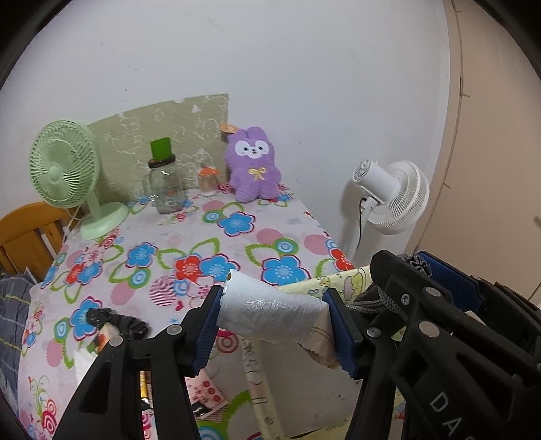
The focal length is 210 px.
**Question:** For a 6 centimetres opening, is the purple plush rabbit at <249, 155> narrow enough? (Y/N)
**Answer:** N.

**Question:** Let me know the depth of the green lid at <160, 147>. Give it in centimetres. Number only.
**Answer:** 39.6

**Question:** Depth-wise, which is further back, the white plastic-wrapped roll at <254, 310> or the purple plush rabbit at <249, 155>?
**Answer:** purple plush rabbit

